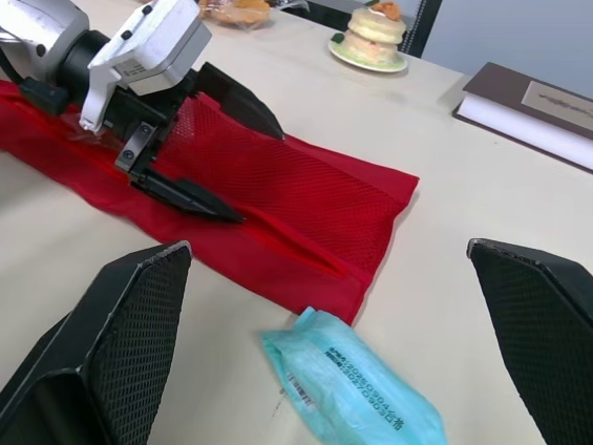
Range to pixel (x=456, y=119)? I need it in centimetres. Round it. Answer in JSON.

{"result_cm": 51}

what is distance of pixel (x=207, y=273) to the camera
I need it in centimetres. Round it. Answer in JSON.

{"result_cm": 25}

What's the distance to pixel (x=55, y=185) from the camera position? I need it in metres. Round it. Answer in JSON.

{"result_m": 0.28}

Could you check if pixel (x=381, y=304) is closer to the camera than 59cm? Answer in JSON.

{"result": true}

